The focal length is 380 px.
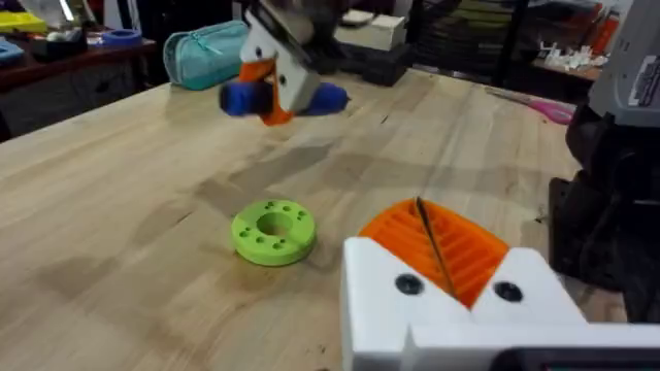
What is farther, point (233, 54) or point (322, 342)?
point (233, 54)

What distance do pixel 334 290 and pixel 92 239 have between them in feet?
0.827

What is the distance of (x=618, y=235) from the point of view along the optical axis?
1.311 feet

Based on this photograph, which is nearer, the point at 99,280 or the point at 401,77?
the point at 99,280

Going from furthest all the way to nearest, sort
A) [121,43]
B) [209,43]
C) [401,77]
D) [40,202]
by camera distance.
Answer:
[121,43]
[401,77]
[209,43]
[40,202]

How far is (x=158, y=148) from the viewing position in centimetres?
53.7

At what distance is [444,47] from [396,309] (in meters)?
1.839

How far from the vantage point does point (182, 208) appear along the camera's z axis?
1.421 ft

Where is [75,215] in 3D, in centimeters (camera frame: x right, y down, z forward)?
(-27.4, 2.9, 40.9)

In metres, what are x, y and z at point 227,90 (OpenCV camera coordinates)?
(-0.105, -0.104, 0.395)

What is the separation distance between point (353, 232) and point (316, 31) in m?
0.218

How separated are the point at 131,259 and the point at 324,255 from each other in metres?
0.190

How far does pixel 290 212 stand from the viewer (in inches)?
16.19

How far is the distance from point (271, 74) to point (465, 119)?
1.394 ft

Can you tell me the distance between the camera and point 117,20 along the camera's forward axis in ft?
7.191

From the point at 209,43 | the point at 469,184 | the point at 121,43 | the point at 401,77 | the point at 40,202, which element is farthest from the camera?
the point at 121,43

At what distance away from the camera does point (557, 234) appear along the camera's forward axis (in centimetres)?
42.6

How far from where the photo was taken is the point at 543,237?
1.457 feet

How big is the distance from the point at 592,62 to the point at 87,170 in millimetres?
1993

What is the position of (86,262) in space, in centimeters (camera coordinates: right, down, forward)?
(-23.0, 7.0, 35.8)

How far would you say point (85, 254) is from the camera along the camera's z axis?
36.7 cm

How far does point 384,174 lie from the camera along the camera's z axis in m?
0.529

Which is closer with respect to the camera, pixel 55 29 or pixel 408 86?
pixel 408 86
